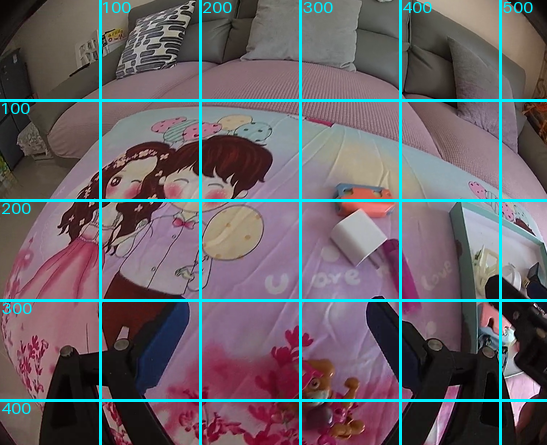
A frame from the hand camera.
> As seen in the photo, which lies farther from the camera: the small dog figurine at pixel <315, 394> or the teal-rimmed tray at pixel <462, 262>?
The teal-rimmed tray.
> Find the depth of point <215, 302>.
177 mm.
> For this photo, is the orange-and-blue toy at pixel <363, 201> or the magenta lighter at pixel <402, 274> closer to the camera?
The magenta lighter.
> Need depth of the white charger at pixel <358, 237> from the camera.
195 mm.
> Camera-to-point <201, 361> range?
146 mm.
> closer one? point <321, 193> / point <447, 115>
Point <321, 193>.
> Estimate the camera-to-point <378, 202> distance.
225 mm.
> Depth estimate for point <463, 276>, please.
179 mm.
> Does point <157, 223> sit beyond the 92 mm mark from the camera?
Yes.
